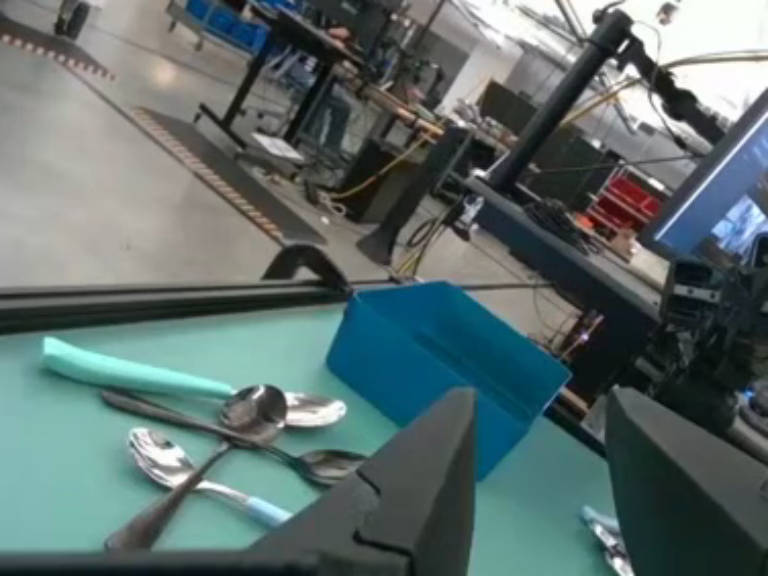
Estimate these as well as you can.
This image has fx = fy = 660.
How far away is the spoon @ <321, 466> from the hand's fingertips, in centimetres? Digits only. 34.7
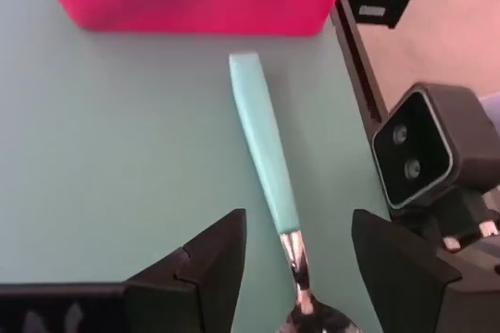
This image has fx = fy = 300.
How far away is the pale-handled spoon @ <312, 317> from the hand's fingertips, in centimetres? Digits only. 3.6
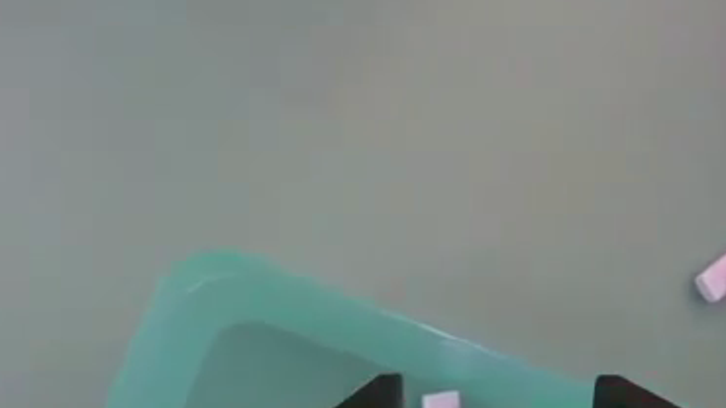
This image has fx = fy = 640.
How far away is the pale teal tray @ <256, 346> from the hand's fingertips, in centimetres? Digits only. 15.6
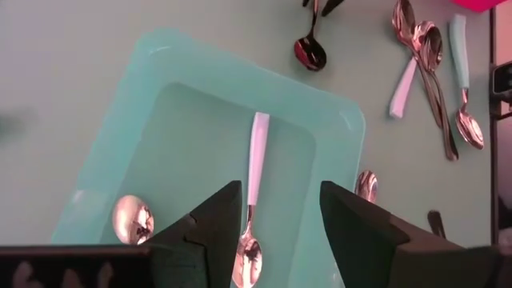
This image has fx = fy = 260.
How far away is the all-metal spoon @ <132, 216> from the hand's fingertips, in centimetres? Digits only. 15.2
